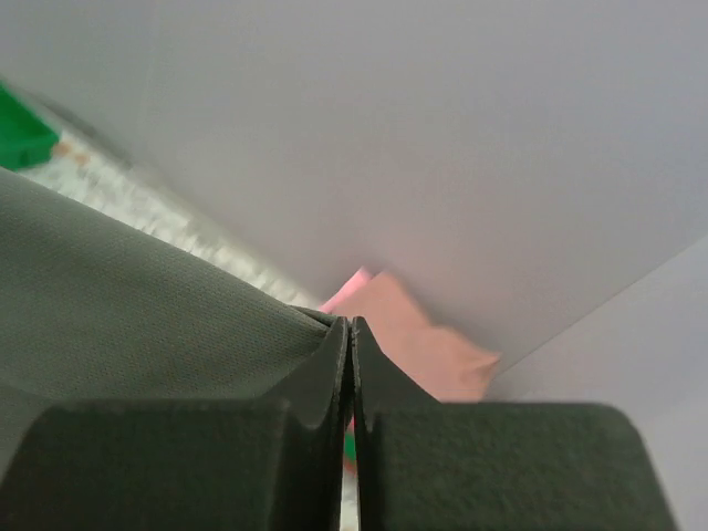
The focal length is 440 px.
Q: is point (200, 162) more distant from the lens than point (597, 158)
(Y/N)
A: Y
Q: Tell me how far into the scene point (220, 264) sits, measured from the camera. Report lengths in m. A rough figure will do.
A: 0.79
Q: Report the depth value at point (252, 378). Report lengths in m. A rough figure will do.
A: 0.15
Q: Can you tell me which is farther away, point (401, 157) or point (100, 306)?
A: point (401, 157)
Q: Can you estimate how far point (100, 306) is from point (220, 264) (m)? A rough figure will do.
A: 0.65
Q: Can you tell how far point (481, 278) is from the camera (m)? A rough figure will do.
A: 0.70
